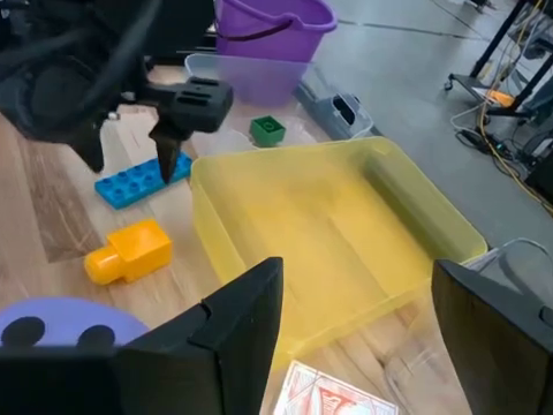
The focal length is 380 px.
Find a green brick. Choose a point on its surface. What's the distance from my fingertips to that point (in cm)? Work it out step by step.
Where the fingertips would meet: pixel (360, 272), depth ≈ 10.9 cm
Green brick: pixel (266, 128), depth ≈ 47.6 cm
Forward = object depth - fingertip depth = 47.6 - 10.9 = 36.7 cm
Right of the fingertips ≈ -8.4 cm
Down from the fingertips ≈ -12.0 cm
Distance = √(forward² + right² + down²) = √(36.7² + (-8.4)² + (-12.0)²) = 39.5 cm
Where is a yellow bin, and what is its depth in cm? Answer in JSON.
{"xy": [335, 206], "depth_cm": 44.6}
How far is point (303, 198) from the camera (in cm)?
43.5
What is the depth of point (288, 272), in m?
0.36
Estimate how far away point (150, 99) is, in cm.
28.7
